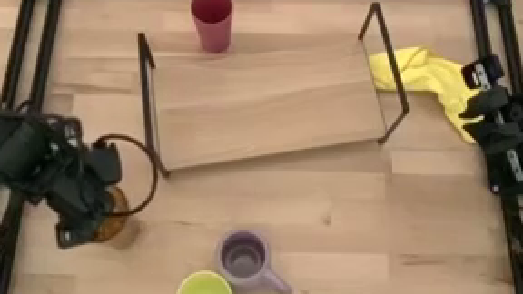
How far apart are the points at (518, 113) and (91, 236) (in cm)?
60.4
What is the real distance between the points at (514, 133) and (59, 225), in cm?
62.1
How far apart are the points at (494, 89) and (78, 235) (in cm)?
59.6
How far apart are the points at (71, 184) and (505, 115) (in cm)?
57.3
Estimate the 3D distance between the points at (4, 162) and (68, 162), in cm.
7.8
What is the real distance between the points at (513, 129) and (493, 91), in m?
0.058
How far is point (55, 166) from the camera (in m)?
0.688
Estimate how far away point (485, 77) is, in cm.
80.8
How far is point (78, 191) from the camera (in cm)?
68.2
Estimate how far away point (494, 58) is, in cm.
79.1
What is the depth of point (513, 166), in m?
0.769
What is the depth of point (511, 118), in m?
0.780
